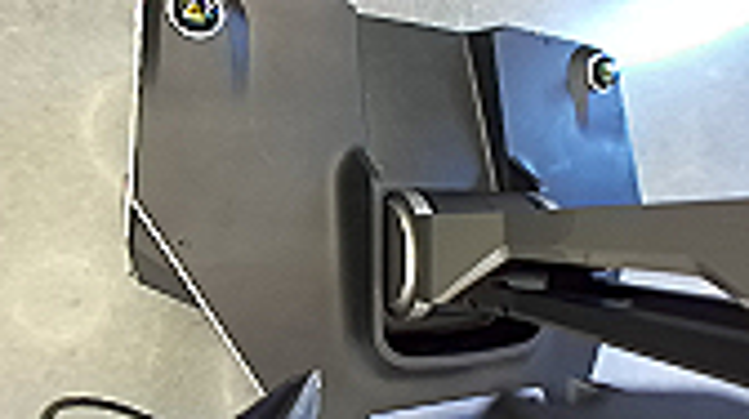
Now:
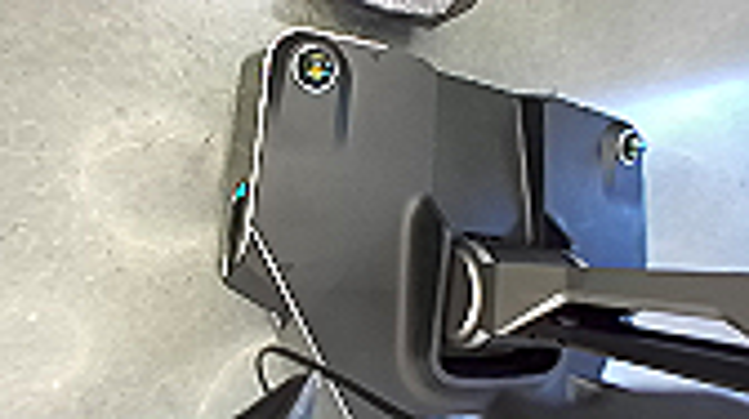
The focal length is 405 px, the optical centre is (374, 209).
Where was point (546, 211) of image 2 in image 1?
[509, 155]
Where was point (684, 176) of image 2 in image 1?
[683, 117]
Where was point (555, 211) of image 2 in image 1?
[520, 154]
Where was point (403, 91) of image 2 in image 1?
[313, 30]
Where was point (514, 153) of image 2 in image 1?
[468, 97]
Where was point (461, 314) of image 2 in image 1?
[399, 278]
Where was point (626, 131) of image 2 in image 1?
[595, 55]
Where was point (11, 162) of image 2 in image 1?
out of view
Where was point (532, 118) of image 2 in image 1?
[482, 53]
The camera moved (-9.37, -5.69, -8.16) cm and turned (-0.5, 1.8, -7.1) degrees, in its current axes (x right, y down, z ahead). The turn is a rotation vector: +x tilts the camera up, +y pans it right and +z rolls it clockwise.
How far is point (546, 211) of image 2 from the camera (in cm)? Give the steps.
In image 1: (509, 155)
Lens distortion: small
Corrected for the turn = (509, 155) rotated by (0.5, -1.8, 7.1) degrees = (501, 168)
Shift in x = 501 - 546 = -45 px
Pixels from centre = 501 - 374 = 127 px
Depth = (focal length * move right - pixels from centre * move ahead) / shift = (405 * (-9.37) - 127 * (-8.16)) / (-45) = (-3794.85 - (-1036.32)) / (-45) = -2758.53 / (-45) = 61.3 cm
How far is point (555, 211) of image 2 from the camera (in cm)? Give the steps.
In image 1: (520, 154)
Lens distortion: small
Corrected for the turn = (520, 154) rotated by (0.5, -1.8, 7.1) degrees = (512, 169)
Shift in x = 512 - 555 = -43 px
Pixels from centre = 512 - 374 = 138 px
Depth = (focal length * move right - pixels from centre * move ahead) / shift = (405 * (-9.37) - 138 * (-8.16)) / (-43) = (-3794.85 - (-1126.08)) / (-43) = -2668.77 / (-43) = 62.1 cm
